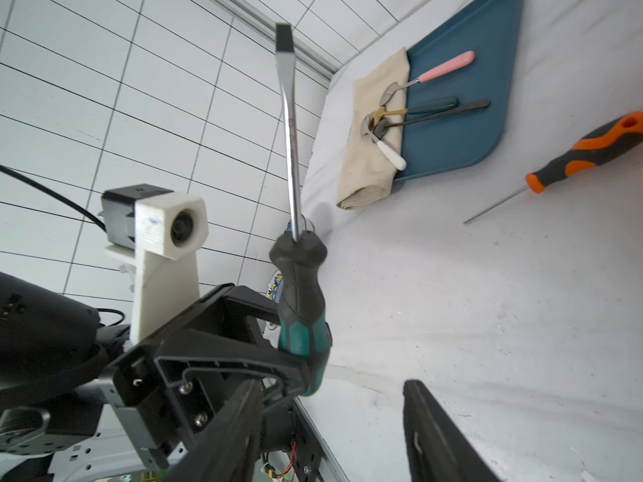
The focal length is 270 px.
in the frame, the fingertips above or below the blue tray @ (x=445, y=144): Below.
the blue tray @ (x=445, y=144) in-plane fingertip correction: Right: 150mm / up: 35mm.
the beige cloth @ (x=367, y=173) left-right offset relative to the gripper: Right: 58mm.
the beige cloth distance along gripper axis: 389mm.
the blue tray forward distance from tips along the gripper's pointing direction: 316mm.
